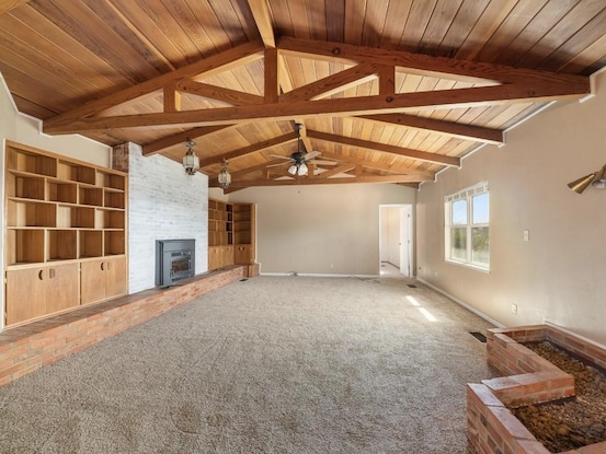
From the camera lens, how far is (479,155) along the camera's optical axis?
13.8 ft

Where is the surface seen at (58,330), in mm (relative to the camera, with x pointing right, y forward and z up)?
(-2588, 2723, -1099)

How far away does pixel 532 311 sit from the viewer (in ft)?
10.1

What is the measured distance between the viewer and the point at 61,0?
6.22ft

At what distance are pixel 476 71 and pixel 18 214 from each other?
16.6 feet

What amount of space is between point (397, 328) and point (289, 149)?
466 cm

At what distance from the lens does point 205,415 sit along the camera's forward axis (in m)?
1.90

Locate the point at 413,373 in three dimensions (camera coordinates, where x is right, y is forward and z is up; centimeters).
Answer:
(103, 247, -137)

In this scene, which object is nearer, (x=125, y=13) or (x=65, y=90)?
(x=125, y=13)

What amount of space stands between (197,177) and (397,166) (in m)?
4.82

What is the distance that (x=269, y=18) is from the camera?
2.24 metres

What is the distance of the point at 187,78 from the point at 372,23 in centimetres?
194

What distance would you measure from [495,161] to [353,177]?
10.4 feet

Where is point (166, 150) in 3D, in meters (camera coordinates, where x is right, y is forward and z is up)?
(-2.51, 4.74, 1.40)

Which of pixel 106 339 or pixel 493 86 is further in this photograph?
pixel 106 339

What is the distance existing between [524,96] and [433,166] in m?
3.64

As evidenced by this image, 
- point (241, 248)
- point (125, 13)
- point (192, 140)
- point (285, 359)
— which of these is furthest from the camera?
point (241, 248)

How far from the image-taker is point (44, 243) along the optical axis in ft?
9.96

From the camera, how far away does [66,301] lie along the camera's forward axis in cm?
325

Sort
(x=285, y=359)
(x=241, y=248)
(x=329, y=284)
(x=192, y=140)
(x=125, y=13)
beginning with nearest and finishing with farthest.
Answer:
(x=125, y=13)
(x=285, y=359)
(x=192, y=140)
(x=329, y=284)
(x=241, y=248)

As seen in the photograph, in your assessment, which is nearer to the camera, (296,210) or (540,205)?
(540,205)

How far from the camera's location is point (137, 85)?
295 centimetres

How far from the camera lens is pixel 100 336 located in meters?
3.17
